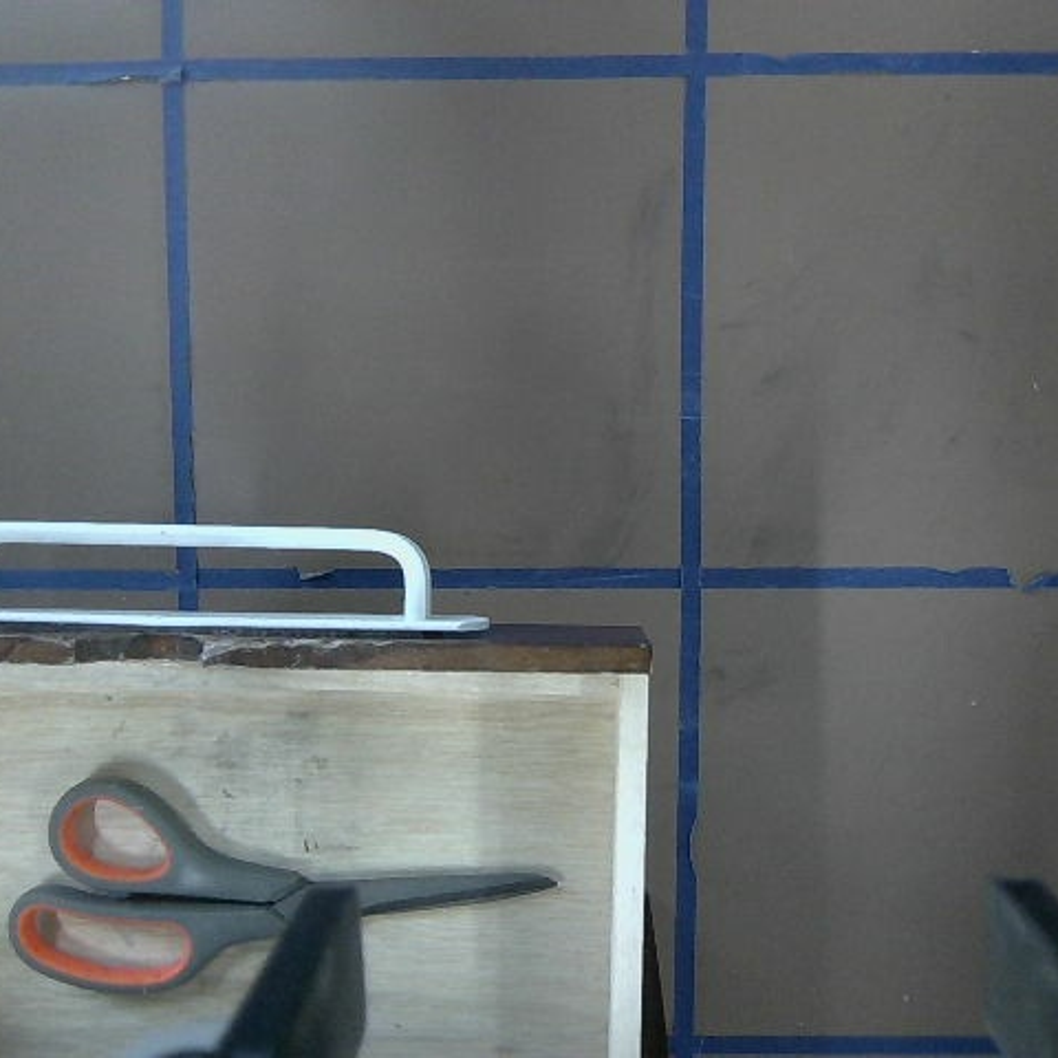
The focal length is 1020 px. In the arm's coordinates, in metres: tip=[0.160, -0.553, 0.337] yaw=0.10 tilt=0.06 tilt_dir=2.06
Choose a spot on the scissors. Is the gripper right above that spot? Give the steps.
Scissors: pixel (210, 893)
Spot straight below the gripper: (639, 690)
Error right in the picture ≈ -0.160 m
Error up in the picture ≈ -0.084 m
Picture right, in the arm's axes = (cos(yaw), sin(yaw)) = (cos(0.10), sin(0.10)) = (0.995, 0.100)
Picture up, in the arm's axes = (-sin(yaw), cos(yaw)) = (-0.100, 0.995)
Move = error right × picture right + error up × picture up = -0.160 × (0.995, 0.100) + (-0.084) × (-0.100, 0.995) = (-0.151, -0.100) m
Target = tip + move = (0.160, -0.553) + (-0.151, -0.100) = (0.009, -0.653) m
Distance to move = √((-0.151)² + (-0.100)²) = 0.181 m
Lined up (within 0.02 m)? 0.181 ≥ 0.02, so no
